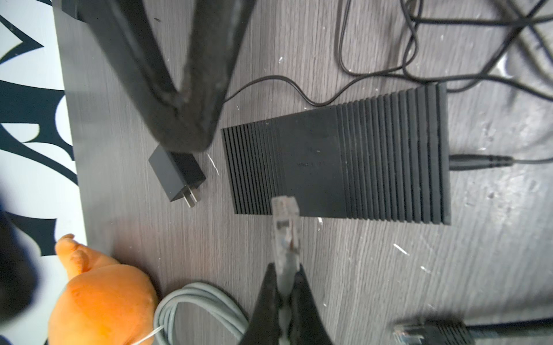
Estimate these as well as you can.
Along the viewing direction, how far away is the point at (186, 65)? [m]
0.048 m.
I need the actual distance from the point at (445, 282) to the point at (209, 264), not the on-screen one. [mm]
220 mm.
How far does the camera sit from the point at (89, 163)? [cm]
33.0 cm.
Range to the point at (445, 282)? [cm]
12.6 cm.
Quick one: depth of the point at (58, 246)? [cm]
30.2 cm.
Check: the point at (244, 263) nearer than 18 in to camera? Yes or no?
Yes.
